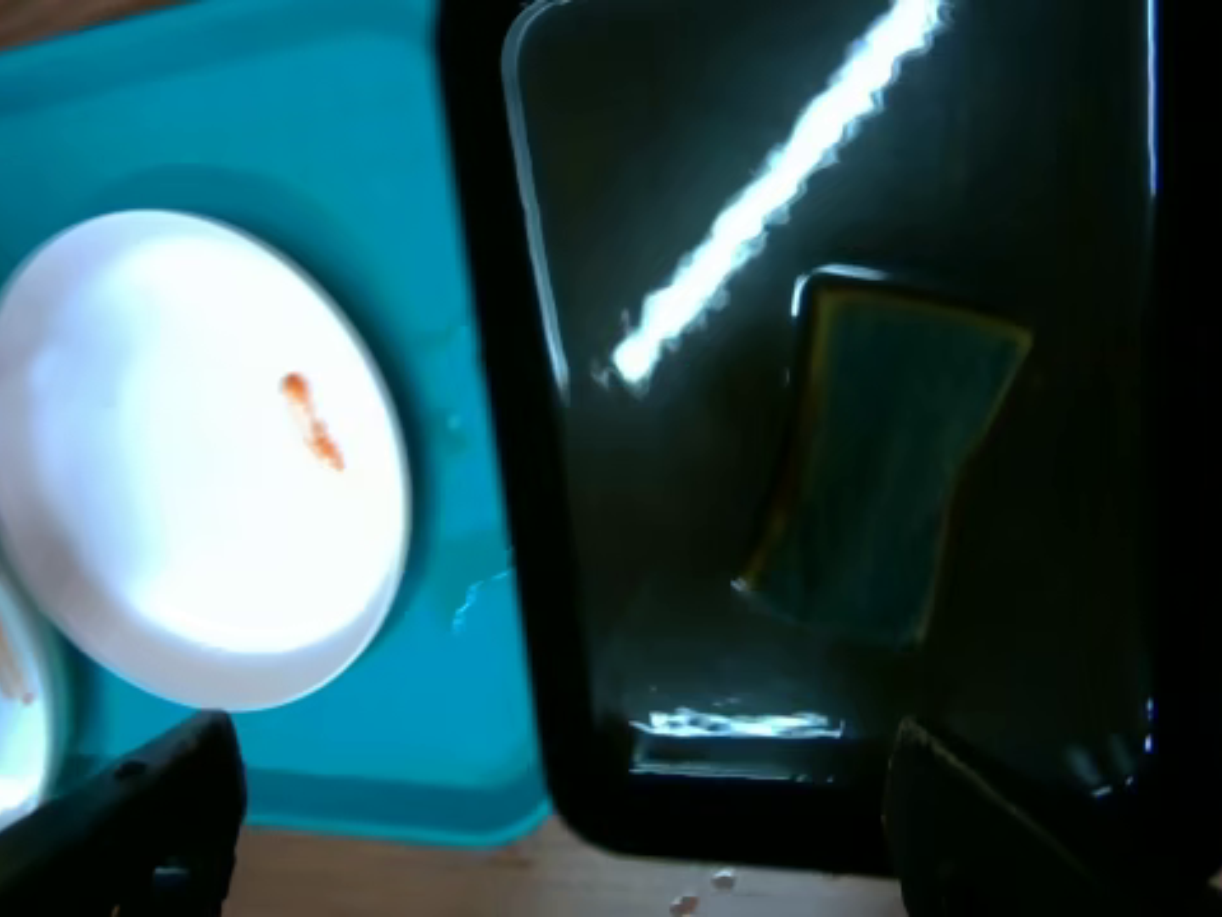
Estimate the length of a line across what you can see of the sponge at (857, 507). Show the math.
Real size ≈ 10.4 cm
Endpoints: (819, 624), (927, 300)
Apparent size = sqrt((927 - 819)^2 + (624 - 300)^2) = 342 px
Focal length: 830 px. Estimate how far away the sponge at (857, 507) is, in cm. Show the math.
Distance = focal length * real size / apparent size = 830 * 10.4 / 342 = 25.2 cm
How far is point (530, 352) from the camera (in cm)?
25.9
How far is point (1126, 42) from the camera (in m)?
0.20
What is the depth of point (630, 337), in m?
0.26
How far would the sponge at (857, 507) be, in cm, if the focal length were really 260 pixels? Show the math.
Distance = focal length * real size / apparent size = 260 * 10.4 / 342 = 7.9 cm
